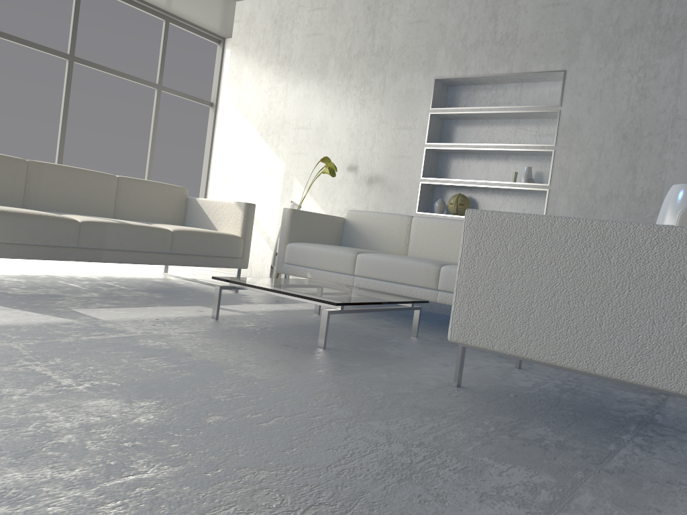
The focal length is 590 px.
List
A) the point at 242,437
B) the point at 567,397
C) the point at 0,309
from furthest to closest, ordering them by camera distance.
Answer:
the point at 0,309
the point at 567,397
the point at 242,437

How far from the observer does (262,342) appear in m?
2.32

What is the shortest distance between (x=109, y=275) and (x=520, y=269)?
2.95 metres

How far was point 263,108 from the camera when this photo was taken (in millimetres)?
5294

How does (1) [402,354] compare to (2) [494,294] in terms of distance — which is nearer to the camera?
(2) [494,294]

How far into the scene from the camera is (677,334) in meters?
1.56

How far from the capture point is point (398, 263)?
11.2 feet

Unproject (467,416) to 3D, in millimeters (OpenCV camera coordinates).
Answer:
(345, 442, 1659)

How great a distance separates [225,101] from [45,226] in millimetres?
3064

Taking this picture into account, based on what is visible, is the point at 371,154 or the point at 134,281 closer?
the point at 134,281

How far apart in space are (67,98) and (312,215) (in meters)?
2.90

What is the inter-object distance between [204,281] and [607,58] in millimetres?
2960

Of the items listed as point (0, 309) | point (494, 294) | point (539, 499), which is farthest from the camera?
point (0, 309)

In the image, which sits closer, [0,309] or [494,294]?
[494,294]

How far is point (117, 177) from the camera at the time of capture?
3.81 meters

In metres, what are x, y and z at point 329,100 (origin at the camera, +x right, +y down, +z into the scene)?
(-0.12, -1.28, 4.86)

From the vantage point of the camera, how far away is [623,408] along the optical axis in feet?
6.58

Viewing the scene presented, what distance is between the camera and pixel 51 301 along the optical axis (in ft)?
8.64

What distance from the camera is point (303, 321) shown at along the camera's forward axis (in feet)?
9.85

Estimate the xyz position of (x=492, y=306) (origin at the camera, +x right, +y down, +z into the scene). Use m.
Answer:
(0.46, 0.15, 1.86)

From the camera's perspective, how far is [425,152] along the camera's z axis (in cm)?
432

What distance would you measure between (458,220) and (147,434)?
297 cm

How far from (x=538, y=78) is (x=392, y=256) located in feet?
5.39
